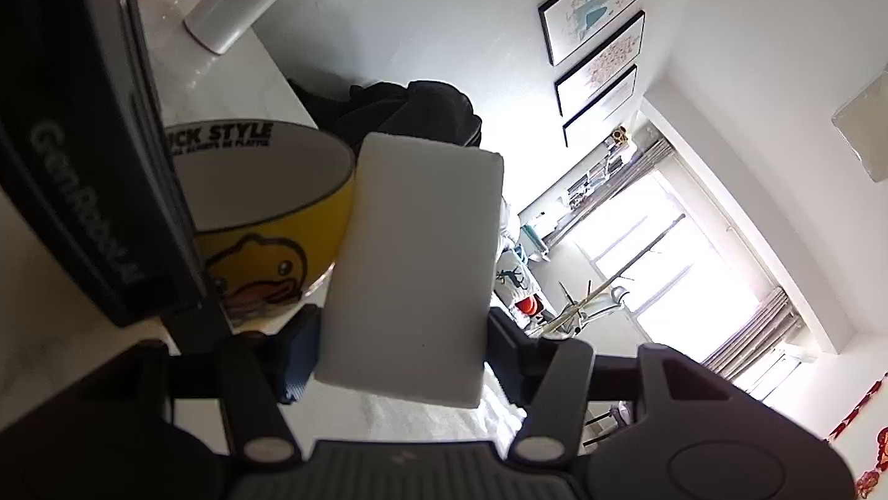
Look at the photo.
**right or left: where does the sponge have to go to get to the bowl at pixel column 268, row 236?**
left

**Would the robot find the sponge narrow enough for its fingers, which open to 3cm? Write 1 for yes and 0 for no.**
0

